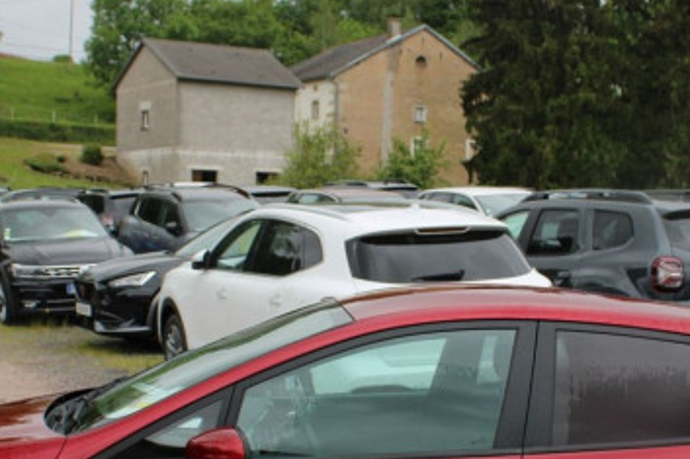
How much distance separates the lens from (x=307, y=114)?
6494cm

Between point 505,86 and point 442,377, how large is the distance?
44.6m

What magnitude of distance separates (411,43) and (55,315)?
47.0m

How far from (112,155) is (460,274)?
59227 millimetres

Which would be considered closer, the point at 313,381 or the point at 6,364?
the point at 313,381

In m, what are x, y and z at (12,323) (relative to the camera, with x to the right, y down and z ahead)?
(-4.64, 1.32, 17.60)

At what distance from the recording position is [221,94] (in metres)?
61.8

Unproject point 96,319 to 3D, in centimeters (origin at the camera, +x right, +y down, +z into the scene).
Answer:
(-292, 106, 1478)

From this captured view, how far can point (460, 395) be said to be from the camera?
4.35m

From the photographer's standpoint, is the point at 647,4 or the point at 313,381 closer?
the point at 313,381

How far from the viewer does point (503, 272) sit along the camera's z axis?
949cm

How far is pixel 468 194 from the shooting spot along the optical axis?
23485 millimetres

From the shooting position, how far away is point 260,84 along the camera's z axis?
205 ft

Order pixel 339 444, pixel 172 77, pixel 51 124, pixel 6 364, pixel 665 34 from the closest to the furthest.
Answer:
pixel 339 444
pixel 6 364
pixel 665 34
pixel 172 77
pixel 51 124

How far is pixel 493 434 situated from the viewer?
13.9 ft

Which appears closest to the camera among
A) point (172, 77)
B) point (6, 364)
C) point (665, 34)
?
point (6, 364)

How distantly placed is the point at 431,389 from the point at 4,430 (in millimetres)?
1635

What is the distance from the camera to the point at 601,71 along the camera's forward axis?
1867 inches

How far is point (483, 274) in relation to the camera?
941 centimetres

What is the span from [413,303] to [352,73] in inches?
2298

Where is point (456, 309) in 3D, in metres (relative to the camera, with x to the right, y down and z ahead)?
(0.40, 0.29, 4.52)

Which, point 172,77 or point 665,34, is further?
point 172,77

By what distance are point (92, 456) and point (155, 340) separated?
10.8m
